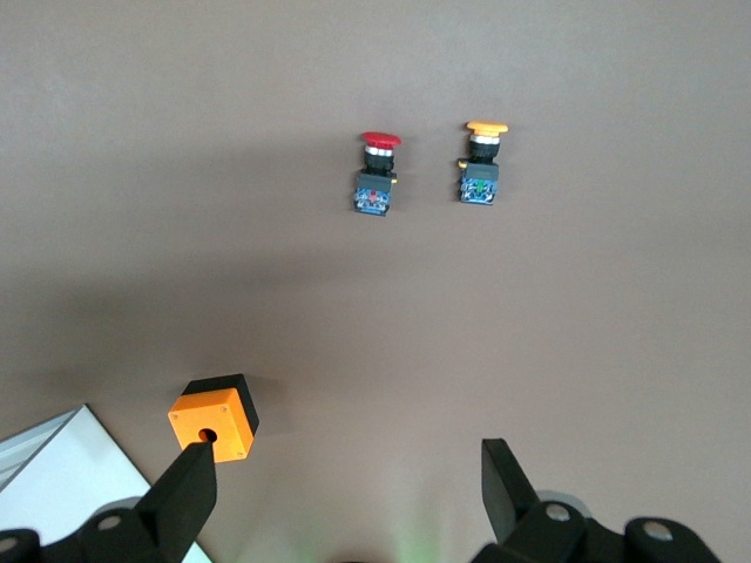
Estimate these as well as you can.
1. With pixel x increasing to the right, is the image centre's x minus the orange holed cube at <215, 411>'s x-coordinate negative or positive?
Positive
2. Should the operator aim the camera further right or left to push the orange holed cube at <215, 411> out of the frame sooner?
Right
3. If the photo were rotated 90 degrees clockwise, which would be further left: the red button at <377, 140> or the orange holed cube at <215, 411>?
The orange holed cube
